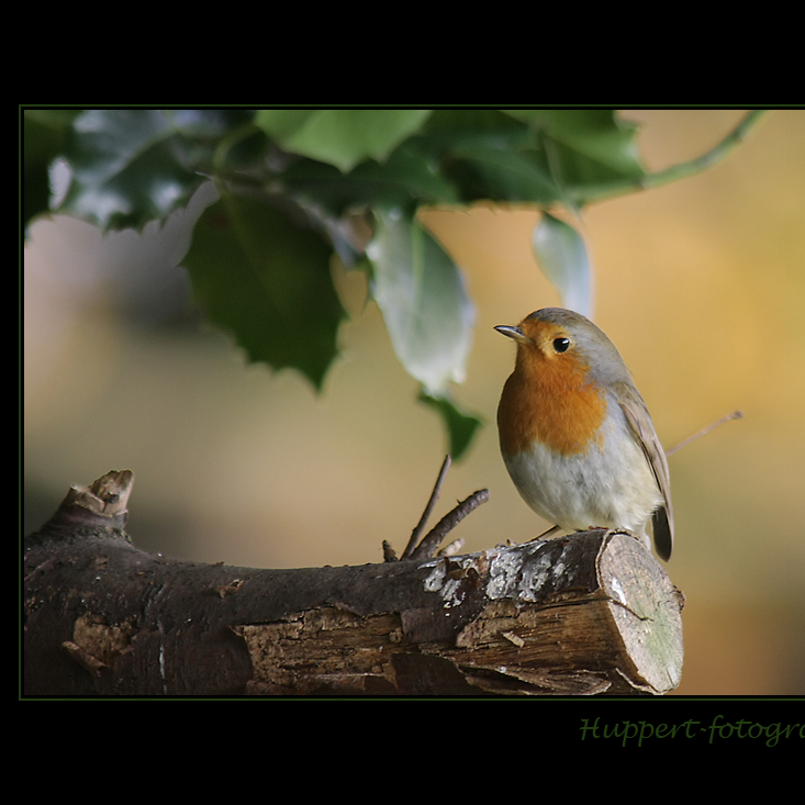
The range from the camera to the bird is 604mm.
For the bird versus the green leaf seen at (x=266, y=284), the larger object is the bird.
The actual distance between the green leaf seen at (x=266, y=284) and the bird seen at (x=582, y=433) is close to 162mm.
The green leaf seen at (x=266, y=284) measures 64mm across.
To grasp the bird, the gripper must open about 69mm.
